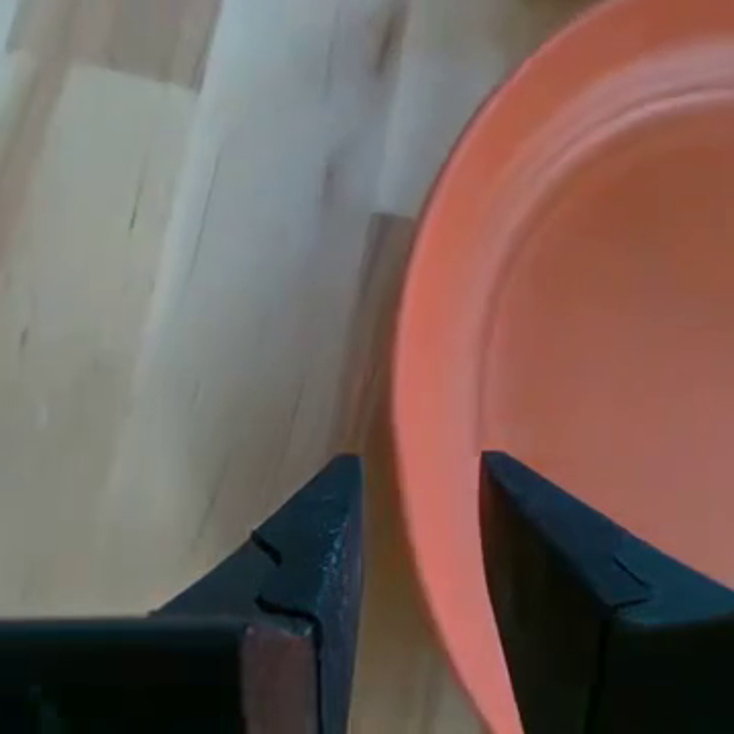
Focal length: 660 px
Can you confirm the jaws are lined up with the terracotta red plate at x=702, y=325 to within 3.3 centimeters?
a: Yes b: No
b
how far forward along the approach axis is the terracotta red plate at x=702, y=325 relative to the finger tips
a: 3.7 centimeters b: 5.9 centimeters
b
